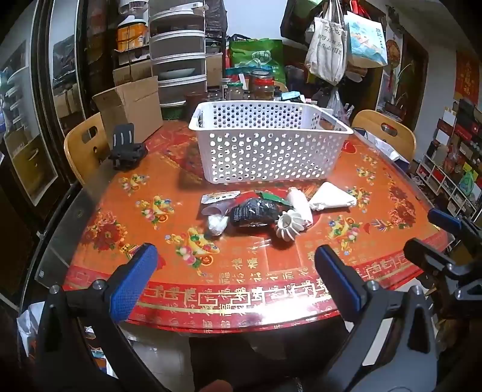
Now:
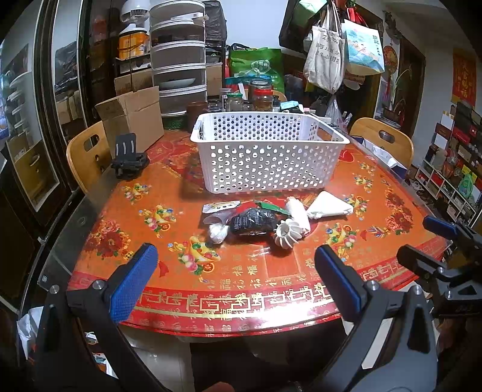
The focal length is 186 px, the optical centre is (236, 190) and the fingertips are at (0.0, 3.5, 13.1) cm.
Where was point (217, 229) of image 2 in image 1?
[216, 220]
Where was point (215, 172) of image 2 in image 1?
[214, 161]
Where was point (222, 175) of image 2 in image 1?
[221, 165]
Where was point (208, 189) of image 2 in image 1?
[207, 179]
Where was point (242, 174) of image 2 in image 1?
[243, 163]
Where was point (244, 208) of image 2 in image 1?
[244, 199]
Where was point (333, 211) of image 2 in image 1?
[336, 202]
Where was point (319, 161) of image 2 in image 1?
[321, 151]
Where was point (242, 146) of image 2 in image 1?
[243, 135]
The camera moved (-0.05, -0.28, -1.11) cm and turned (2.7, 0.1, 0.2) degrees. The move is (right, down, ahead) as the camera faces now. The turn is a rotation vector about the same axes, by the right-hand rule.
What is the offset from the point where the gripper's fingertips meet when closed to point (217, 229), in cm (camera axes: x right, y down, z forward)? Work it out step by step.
Match in image 1: (216, 220)
Lens distortion: small
Corrected for the turn = (216, 220) rotated by (-2.7, -0.1, -0.2) degrees = (216, 229)
Shift in x = 216 - 217 = -1 px, too small to triangulate
Depth: about 26.9 cm
Right of the camera: about -2.9 cm
Down from the camera: about 5.8 cm
Offset = (right, down, depth) - fingertips = (-2.9, 5.8, 26.9) - (0.0, 3.5, 13.1) = (-2.9, 2.3, 13.8) cm
Between the fingers? no
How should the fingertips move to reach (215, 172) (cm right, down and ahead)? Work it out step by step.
Match in image 1: (214, 161)
Lens distortion: small
Corrected for the turn = (214, 161) rotated by (-2.7, -0.1, -0.2) degrees = (214, 170)
Shift in y = 170 - 172 = -2 px, too small to triangulate
Depth: about 32.8 cm
Right of the camera = (x - centre x) * depth / focal length = (215 - 236) * 32.8 / 186 = -3.7 cm
Down from the camera = (y - centre y) * depth / focal length = (172 - 190) * 32.8 / 186 = -3.2 cm
Offset = (right, down, depth) - fingertips = (-3.7, -3.2, 32.8) - (0.0, 3.5, 13.1) = (-3.7, -6.7, 19.7) cm
Between the fingers? no
